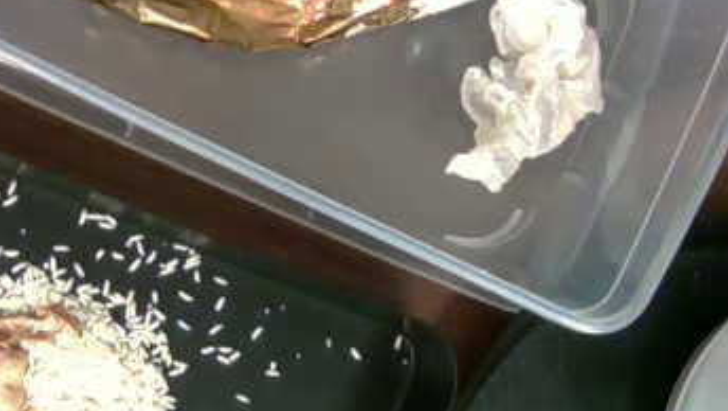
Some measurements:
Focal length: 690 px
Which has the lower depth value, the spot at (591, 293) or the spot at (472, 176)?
The spot at (591, 293).
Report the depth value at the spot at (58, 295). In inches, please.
~11.6 inches.
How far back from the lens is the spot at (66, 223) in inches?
~11.7 inches.
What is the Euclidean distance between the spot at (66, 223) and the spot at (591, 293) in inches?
~8.5 inches.
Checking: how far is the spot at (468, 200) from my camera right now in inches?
~12.5 inches.
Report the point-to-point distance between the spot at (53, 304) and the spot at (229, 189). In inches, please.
~3.5 inches.
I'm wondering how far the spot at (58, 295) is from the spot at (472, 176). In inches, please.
~7.2 inches.
